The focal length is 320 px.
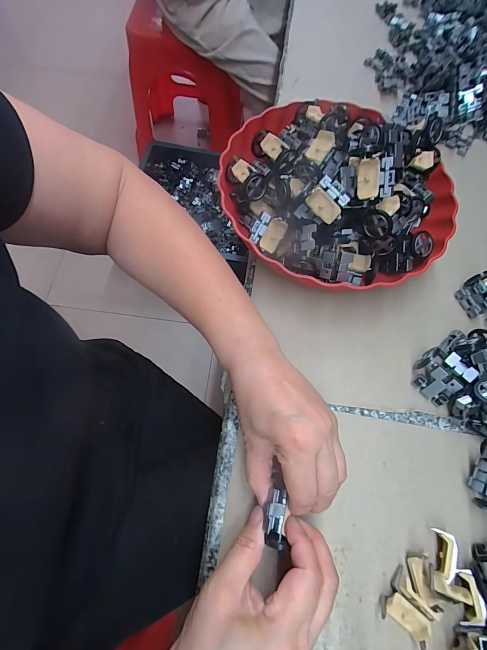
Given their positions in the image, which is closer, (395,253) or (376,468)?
(376,468)

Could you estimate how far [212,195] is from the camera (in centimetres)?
118.4

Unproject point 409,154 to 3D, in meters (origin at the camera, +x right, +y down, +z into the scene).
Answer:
(0.160, -0.164, 0.308)

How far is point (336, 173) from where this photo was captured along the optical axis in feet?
0.998

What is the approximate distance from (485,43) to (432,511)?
1.955 ft

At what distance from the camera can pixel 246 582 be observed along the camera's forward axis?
0.210 metres

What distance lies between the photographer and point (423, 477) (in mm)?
283

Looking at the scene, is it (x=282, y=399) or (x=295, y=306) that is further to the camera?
(x=295, y=306)

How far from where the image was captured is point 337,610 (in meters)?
0.241

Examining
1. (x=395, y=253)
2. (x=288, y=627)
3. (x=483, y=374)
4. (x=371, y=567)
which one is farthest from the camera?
(x=395, y=253)

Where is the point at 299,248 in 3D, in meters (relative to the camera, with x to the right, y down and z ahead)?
(0.051, -0.070, 0.291)

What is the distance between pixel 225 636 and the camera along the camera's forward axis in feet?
0.614

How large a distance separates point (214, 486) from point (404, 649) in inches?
7.17

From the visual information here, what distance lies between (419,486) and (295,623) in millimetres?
162

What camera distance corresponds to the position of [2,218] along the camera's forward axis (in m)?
0.168

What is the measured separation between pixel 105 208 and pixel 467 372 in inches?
13.57

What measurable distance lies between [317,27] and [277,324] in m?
0.744

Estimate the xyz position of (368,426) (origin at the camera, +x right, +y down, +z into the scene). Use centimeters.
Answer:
(11.6, 9.4, 29.6)

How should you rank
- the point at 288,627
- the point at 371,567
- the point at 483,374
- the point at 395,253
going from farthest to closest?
the point at 395,253 > the point at 483,374 > the point at 371,567 > the point at 288,627

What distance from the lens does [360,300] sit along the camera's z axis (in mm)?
330

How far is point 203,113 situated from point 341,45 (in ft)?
3.589

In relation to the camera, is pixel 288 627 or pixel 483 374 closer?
pixel 288 627

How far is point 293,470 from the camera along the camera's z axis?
207 millimetres
